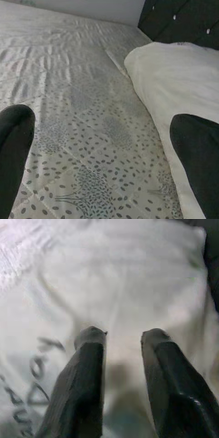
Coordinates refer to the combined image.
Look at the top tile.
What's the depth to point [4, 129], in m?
~0.071 metres

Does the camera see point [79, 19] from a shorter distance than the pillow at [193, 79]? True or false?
False

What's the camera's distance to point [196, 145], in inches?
~3.4 inches

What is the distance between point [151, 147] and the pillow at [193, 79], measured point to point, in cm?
~16.3 centimetres

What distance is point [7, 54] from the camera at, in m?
~0.632 metres

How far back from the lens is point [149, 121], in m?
~0.548 metres

